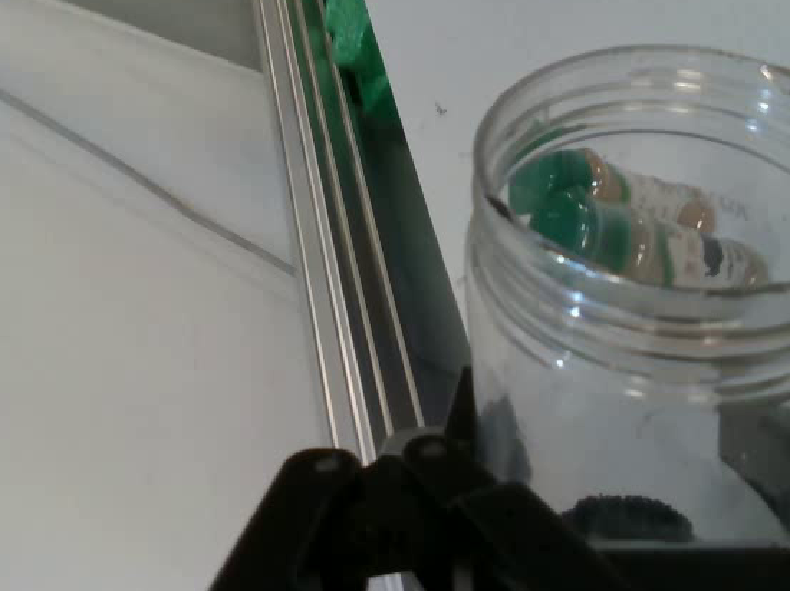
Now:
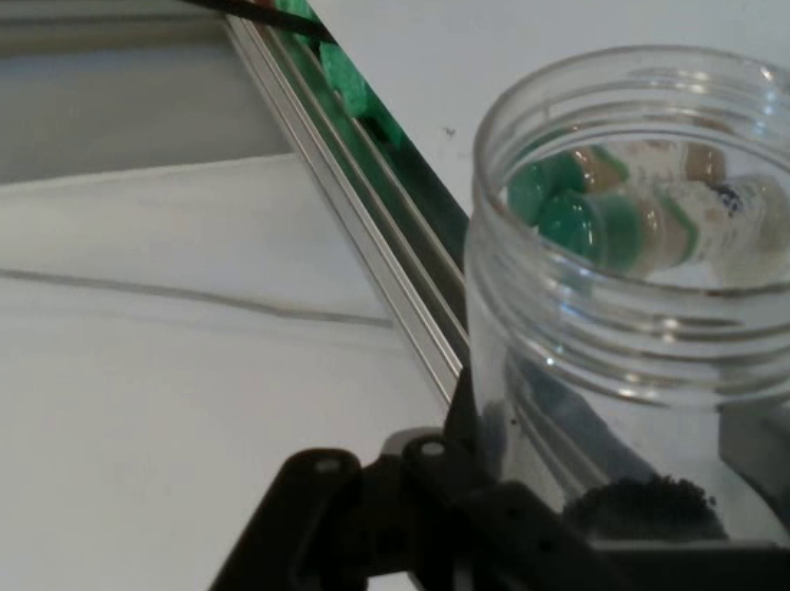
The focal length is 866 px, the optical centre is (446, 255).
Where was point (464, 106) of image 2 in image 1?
[467, 95]
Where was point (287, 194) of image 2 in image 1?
[240, 108]
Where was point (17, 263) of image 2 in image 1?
out of view
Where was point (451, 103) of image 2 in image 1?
[455, 87]
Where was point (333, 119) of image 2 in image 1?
[315, 58]
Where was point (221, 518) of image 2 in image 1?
[50, 389]
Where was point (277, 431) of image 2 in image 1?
[141, 327]
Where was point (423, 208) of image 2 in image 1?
[368, 178]
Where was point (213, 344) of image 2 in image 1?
[109, 217]
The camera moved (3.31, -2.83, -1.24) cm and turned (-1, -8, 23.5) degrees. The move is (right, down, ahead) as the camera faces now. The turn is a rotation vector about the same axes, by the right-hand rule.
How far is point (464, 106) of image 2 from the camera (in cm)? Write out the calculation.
Same point in image 1: (467, 95)
Lens distortion: small
Without the rotation = (467, 95) rotated by (1, 8, -23.5) degrees = (516, 59)
Parallax in x = 516 - 464 = 52 px
Pixels from centre = 516 - 446 = 70 px
Depth = (focal length × move right - pixels from centre × move ahead) / parallax = (866 × 3.31 - 70 × (-1.24)) / 52 = (2866.46 - (-86.8)) / 52 = 2953.26 / 52 = 56.8 cm
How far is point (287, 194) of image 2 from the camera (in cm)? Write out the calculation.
Same point in image 1: (240, 108)
Lens distortion: small
Without the rotation = (240, 108) rotated by (1, 8, -23.5) degrees = (318, 165)
Parallax in x = 318 - 287 = 31 px
Pixels from centre = 318 - 446 = -128 px
Depth = (focal length × move right - pixels from centre × move ahead) / parallax = (866 × 3.31 - (-128) × (-1.24)) / 31 = (2866.46 - 158.72) / 31 = 2707.74 / 31 = 87.3 cm
